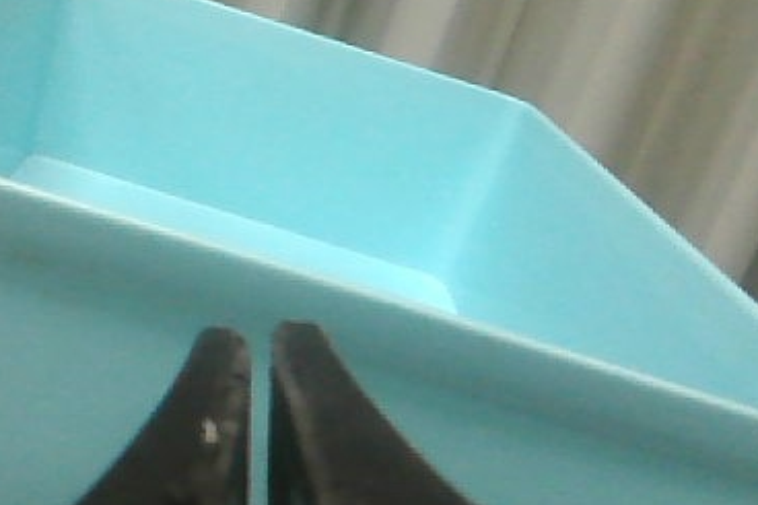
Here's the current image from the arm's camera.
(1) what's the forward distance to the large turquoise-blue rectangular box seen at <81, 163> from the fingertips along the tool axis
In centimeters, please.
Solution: Close to 37.5 cm.
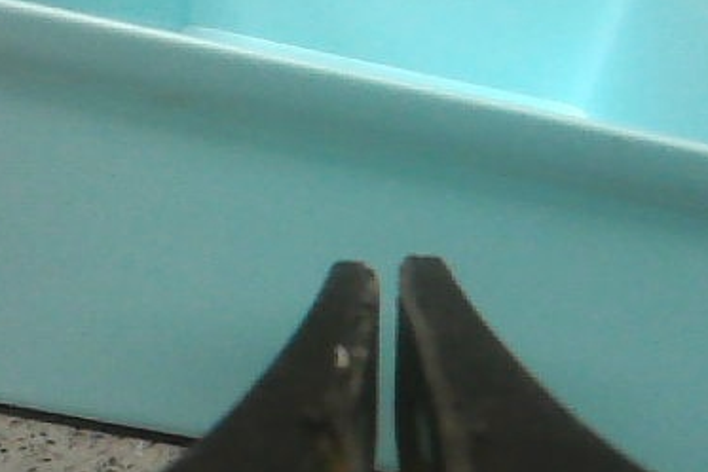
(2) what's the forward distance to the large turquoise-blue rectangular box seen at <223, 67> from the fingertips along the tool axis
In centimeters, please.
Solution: Close to 7.7 cm.
